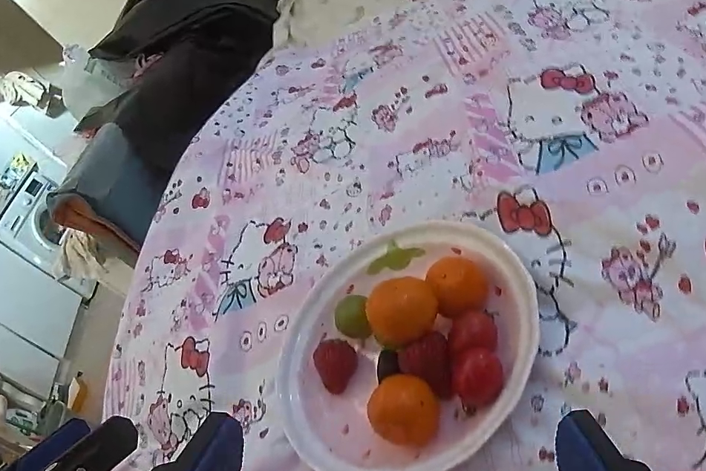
The left gripper takes the plate at (x=328, y=429) and the right gripper takes the orange at (x=402, y=408), both held across their width. Which gripper is opened further, right arm or left arm?
left arm
Which would leave more of the scene visible when the robot holds it up to its camera, the strawberry at (x=336, y=362) or the plate at (x=328, y=429)?
the strawberry
